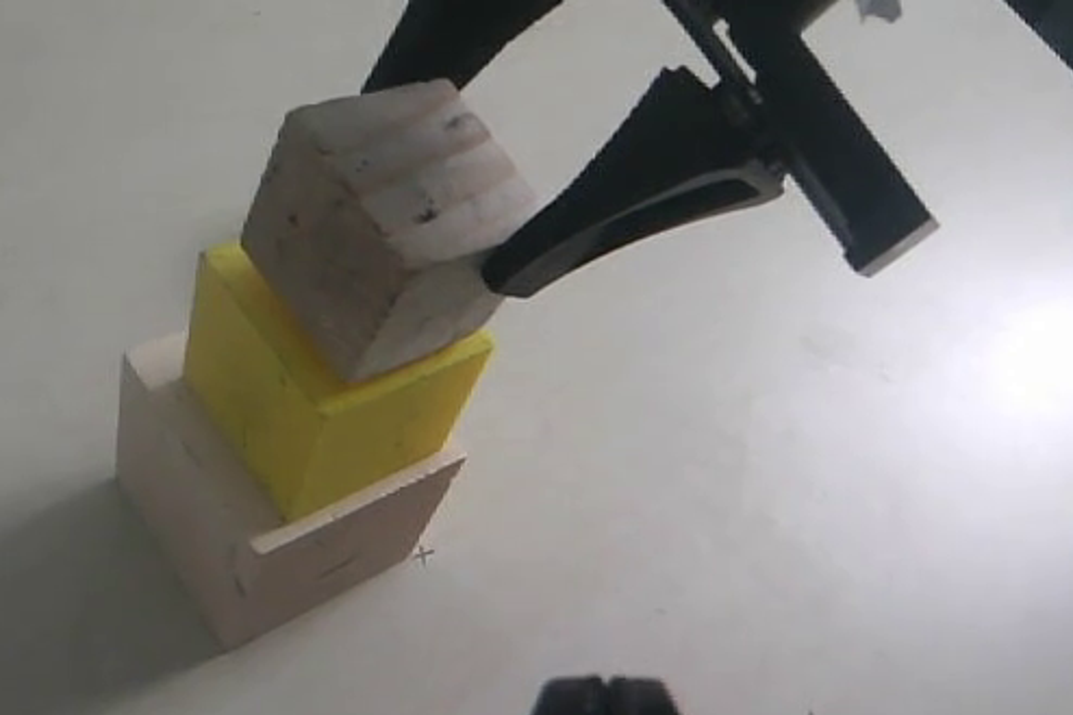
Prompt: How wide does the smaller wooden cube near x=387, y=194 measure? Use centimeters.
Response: 6.7 cm

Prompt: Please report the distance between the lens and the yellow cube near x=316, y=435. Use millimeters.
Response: 282 mm

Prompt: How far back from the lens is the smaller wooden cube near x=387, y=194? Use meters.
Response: 0.252 m

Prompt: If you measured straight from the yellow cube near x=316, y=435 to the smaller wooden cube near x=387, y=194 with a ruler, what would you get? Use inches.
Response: 2.7 in

